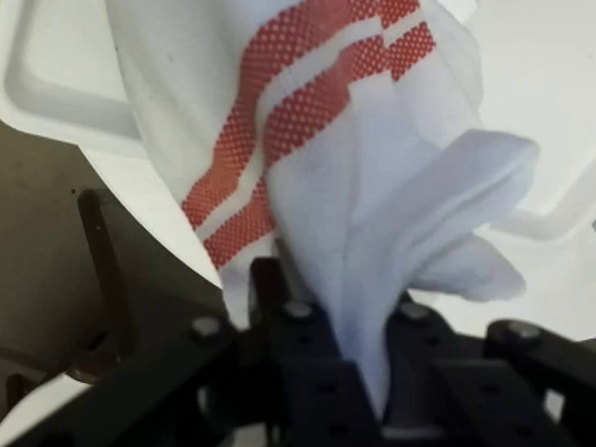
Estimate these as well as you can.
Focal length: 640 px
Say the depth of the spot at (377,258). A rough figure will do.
14 cm

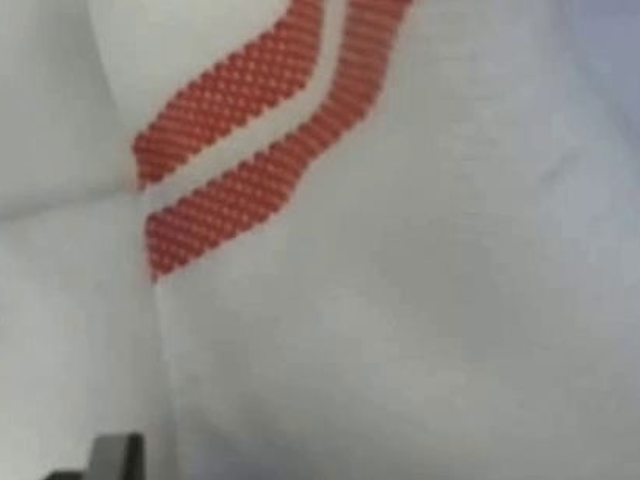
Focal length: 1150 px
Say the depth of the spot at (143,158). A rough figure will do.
16 cm

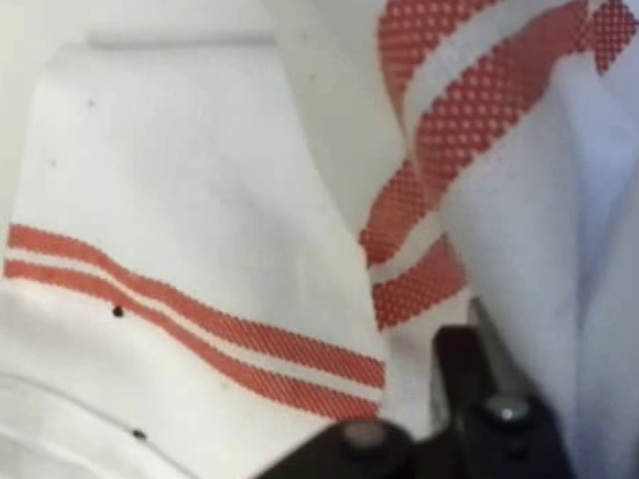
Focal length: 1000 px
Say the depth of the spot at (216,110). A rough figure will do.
32 cm

